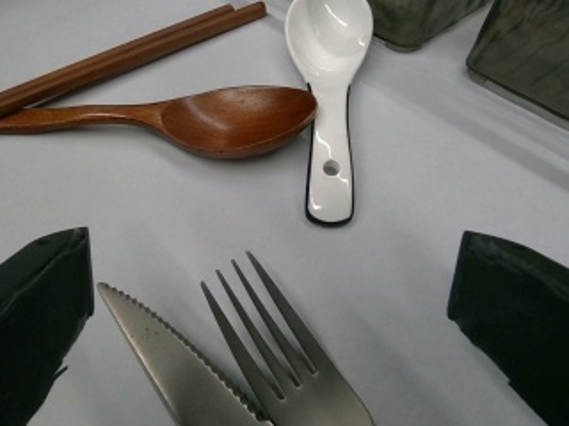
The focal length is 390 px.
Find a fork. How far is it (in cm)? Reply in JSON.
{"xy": [308, 398], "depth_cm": 10.7}
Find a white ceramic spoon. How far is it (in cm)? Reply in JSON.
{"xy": [329, 23], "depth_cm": 19.2}
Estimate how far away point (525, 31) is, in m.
0.153
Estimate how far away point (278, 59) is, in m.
0.199
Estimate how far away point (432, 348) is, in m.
0.113
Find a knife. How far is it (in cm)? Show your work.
Location: (203, 400)
Endpoints: (155, 385), (192, 347)
Size in the image = √((192 − 155)² + (385 − 347)²) = 53 px
Physical size ≈ 1.5 cm
Distance = focal length × physical size ÷ size in the image = 390 × 1.5 ÷ 53 = 11.0 cm
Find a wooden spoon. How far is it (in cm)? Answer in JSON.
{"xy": [235, 121], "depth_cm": 15.8}
